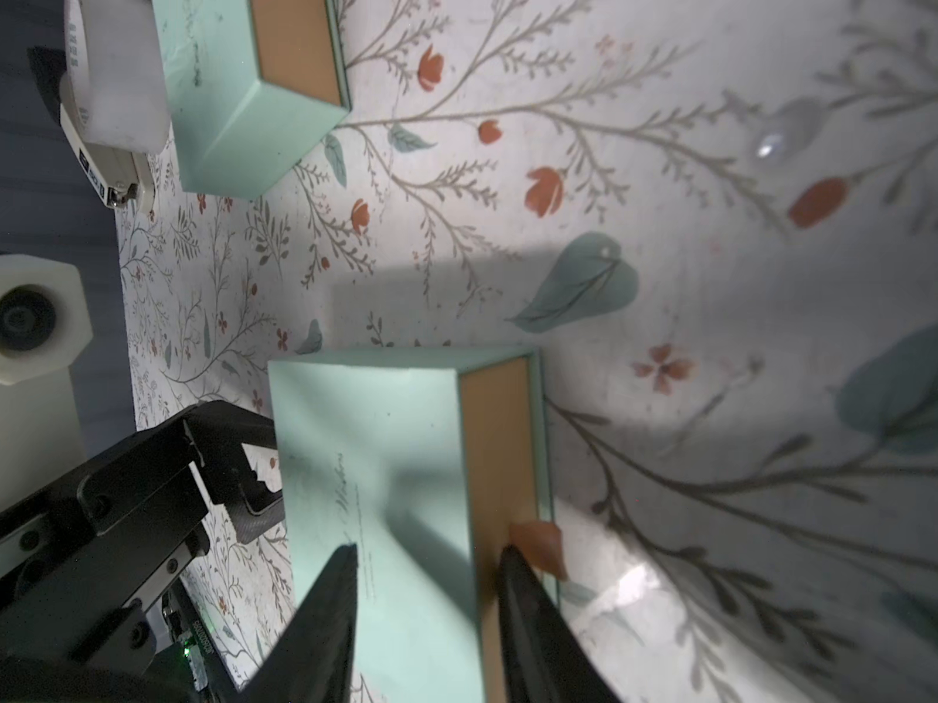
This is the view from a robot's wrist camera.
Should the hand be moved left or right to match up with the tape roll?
left
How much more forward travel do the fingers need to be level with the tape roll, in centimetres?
24.0
